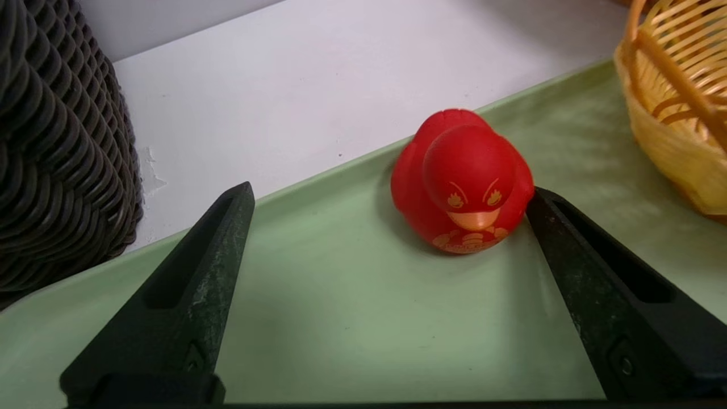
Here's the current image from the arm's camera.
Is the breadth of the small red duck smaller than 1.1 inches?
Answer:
No
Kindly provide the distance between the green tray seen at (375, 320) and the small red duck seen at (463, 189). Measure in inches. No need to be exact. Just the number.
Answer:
2
